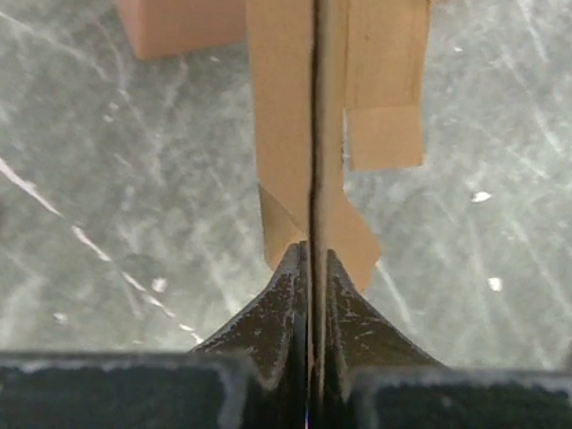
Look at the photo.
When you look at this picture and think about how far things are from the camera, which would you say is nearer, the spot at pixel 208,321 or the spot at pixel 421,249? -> The spot at pixel 208,321.
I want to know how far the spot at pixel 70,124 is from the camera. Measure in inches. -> 14.4 inches.
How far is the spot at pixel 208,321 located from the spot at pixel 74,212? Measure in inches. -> 4.3 inches.
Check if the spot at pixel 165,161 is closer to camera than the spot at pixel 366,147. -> No.
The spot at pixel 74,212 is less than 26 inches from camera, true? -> Yes.
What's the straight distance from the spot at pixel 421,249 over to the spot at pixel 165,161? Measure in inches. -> 7.6 inches.
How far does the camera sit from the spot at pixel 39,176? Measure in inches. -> 13.8 inches.
